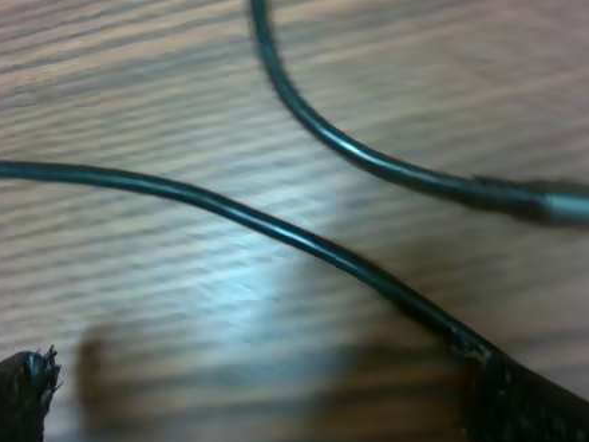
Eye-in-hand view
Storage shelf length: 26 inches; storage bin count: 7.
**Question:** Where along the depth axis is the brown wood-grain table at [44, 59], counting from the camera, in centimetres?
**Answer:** 11.8 centimeters

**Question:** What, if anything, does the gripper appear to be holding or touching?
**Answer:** The dark gripper part at the lower right appears to be touching or very near a dark cable, although a firm grasp cannot be confirmed.

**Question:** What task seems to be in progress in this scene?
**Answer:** The robot or hand-held gripper seems to be picking up or handling a cable, although the exact purpose is not evident.

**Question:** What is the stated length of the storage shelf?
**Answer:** 26 inches

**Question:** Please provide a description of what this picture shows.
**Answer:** The picture is a slightly blurred close-up of dark, glossy cable running in two curved stretches over a brown wood-grain surface, with dark, rough-edged gripper parts visible at the lower corners.

